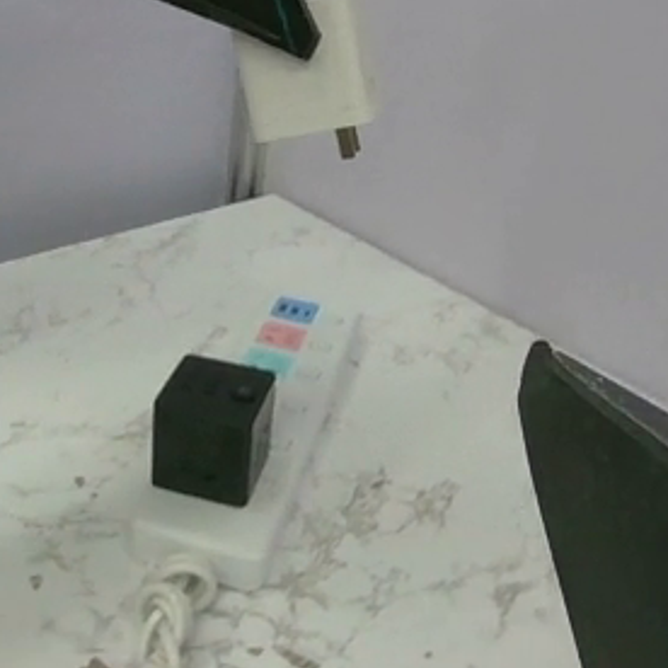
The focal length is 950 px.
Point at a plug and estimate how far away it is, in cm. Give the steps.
Pixel: (325, 95)
Edge pixels: (246, 94), (369, 69)
Size in pixels = √((369 - 246)² + (94 - 69)²) = 126 px
Actual size ≈ 5.3 cm
Depth = focal length × actual size / size in pixels = 950 × 5.3 / 126 = 40.0 cm
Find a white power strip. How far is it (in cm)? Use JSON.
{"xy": [298, 340], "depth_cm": 71.6}
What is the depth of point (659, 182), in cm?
71.1
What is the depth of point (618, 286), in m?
0.76
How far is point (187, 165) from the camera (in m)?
1.02
